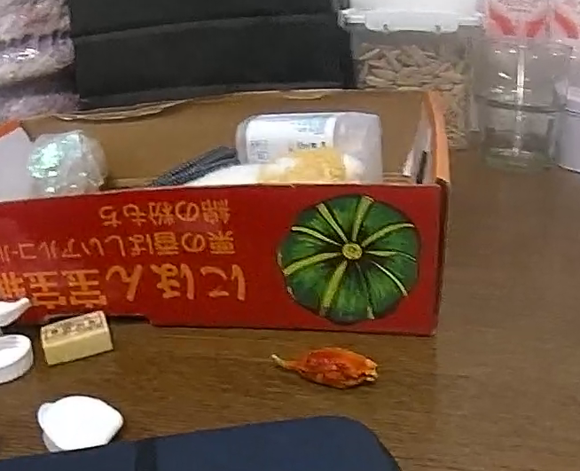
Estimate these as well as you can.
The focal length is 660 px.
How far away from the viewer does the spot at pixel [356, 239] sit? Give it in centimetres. 27.6 cm
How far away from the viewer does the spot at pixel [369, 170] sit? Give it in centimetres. 40.4 cm
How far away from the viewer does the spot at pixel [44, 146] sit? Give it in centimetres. 48.1 cm
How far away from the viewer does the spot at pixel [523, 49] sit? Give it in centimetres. 54.6 cm
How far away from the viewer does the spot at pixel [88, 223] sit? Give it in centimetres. 29.1 cm
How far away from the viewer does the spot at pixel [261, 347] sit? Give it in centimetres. 29.0 cm
